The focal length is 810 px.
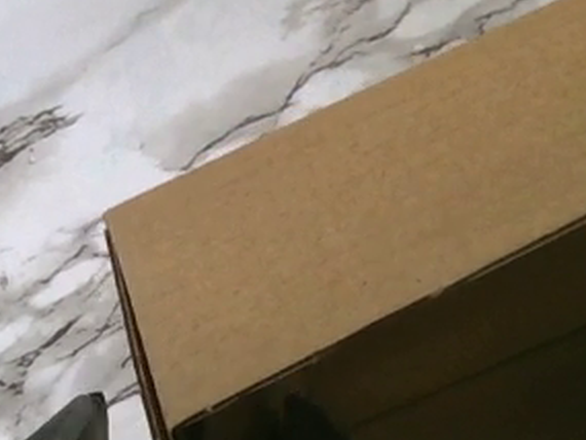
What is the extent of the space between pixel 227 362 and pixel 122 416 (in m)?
0.120

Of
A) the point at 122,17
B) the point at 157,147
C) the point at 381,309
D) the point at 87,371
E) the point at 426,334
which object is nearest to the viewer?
the point at 381,309

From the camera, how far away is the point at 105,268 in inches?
8.96

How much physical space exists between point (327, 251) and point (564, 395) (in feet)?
0.347

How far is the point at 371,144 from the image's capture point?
0.364 ft

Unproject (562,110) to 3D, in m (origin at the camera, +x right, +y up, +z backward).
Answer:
(0.033, 0.013, -0.104)

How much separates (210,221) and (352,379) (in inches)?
3.05

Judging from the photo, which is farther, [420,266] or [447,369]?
[447,369]

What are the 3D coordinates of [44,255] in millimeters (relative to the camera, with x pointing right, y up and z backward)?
(-74, -11, -234)

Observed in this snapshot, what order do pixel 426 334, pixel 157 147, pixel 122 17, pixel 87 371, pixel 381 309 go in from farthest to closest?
pixel 122 17 → pixel 157 147 → pixel 87 371 → pixel 426 334 → pixel 381 309

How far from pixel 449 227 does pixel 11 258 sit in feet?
0.569

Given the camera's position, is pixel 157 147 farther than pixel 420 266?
Yes

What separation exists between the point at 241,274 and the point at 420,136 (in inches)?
1.18

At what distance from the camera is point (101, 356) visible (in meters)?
0.213

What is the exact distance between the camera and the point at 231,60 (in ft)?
0.853

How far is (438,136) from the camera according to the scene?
108 mm

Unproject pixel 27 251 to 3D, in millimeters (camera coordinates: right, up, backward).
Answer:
(-79, -9, -236)

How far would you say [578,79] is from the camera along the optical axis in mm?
107

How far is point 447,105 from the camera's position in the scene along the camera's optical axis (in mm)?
112

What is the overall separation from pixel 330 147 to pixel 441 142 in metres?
0.015

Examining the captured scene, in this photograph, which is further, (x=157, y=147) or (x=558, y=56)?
(x=157, y=147)

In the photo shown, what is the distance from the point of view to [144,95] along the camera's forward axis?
0.260 m

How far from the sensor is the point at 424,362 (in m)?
0.179
